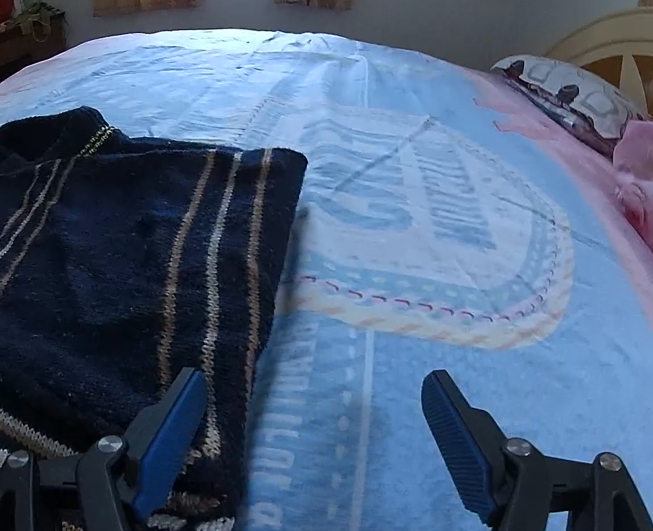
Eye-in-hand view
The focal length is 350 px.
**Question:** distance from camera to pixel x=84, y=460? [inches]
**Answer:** Approx. 2.2 in.

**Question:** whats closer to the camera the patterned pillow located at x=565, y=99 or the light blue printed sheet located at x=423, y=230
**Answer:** The light blue printed sheet.

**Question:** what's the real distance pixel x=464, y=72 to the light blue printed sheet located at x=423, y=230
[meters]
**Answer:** Approx. 0.761 m.

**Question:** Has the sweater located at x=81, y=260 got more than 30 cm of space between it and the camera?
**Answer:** No.

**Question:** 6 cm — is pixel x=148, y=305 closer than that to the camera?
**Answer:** No.

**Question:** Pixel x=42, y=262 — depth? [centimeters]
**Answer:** Approx. 13.5 cm.

